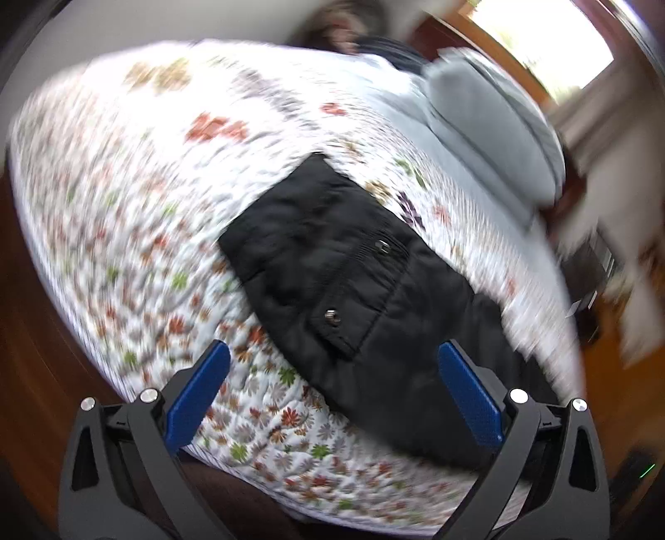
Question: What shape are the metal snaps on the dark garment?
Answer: Small and round

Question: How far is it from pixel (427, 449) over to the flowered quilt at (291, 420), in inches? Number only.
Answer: 4.6

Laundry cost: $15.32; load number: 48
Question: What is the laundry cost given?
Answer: The laundry cost given is $15.32.

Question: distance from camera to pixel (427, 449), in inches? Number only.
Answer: 6.5

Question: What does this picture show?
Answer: It shows a robotic or hand-held gripper in front of a black garment lying on a bed with a flowery quilt.

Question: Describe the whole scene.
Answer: A bed with a white, floral-patterned quilt fills most of the view, and a dark piece of clothing with a snapped pocket flap lies on it. Grey pillows rest at the head of the bed near a bright window, with a brown wooden floor visible at the side. Two dark gripper fingers with blue pads reach in from the bottom of the picture.

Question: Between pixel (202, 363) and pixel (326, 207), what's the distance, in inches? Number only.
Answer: 5.9

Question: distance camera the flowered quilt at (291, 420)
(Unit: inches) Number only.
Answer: 5.8

